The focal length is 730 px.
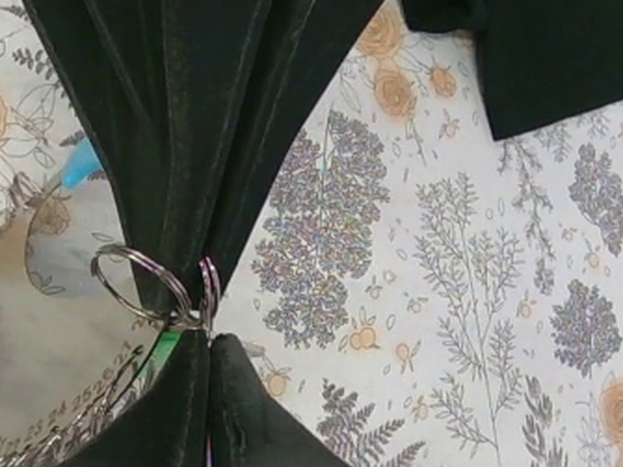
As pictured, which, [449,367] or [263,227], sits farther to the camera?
[449,367]

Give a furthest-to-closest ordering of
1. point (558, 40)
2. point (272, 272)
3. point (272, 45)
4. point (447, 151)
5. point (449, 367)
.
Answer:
1. point (558, 40)
2. point (447, 151)
3. point (449, 367)
4. point (272, 272)
5. point (272, 45)

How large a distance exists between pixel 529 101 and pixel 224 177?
375 millimetres

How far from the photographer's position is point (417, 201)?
420 millimetres

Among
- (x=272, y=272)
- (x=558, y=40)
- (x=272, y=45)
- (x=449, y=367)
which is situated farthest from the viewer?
(x=558, y=40)

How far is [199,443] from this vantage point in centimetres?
8.7

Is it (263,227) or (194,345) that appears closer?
(194,345)

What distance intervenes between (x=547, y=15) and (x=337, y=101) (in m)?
0.162

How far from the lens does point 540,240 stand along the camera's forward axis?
467mm

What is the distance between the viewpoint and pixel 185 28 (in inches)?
4.17

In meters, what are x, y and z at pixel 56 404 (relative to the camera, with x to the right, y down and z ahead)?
(-0.107, 0.072, 0.294)

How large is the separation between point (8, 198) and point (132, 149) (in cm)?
18.3

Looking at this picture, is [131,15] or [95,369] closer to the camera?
[131,15]

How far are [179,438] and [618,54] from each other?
506mm

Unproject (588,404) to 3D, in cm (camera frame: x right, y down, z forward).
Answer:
(16.8, 10.5, 46.5)

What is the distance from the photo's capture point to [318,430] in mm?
362

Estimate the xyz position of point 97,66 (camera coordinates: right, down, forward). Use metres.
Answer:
(-0.044, -0.035, 0.147)

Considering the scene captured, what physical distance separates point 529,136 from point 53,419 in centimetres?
33.5

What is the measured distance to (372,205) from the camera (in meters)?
0.403

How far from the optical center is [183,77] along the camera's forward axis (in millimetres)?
112

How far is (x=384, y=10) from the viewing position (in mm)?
432

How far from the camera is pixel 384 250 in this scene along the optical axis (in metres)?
0.402

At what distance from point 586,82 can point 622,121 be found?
0.047m
